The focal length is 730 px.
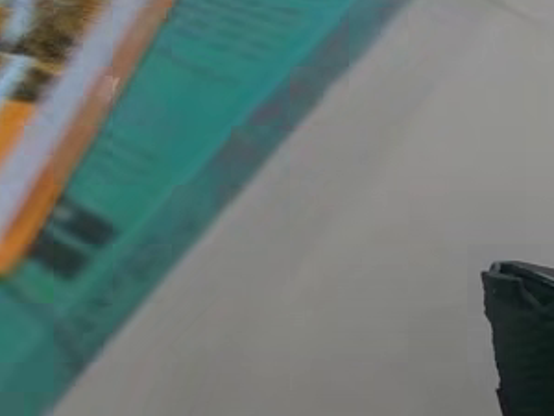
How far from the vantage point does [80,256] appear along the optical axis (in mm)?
191

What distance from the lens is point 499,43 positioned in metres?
0.275

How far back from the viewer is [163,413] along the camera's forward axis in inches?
7.40

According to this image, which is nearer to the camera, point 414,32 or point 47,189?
point 47,189

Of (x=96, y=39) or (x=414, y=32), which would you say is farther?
(x=414, y=32)

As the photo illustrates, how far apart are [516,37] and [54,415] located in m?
0.205

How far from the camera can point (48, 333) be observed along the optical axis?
0.583ft

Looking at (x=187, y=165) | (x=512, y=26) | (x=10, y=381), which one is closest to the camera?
(x=10, y=381)

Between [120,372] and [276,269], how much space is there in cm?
5.4

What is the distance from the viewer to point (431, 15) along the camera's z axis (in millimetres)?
286

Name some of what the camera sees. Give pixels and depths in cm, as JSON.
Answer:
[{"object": "teal book", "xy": [209, 85], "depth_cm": 22.9}]

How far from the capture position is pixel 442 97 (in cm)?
25.8

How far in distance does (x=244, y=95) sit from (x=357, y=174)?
4.4 centimetres

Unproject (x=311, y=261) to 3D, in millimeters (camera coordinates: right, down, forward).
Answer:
(9, 16, 217)

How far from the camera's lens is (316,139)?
0.813 feet

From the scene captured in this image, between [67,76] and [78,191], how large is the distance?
3.3 cm

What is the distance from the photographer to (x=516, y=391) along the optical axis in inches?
3.75

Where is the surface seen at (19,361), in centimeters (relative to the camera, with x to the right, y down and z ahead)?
(-6.3, 3.8, 17.2)
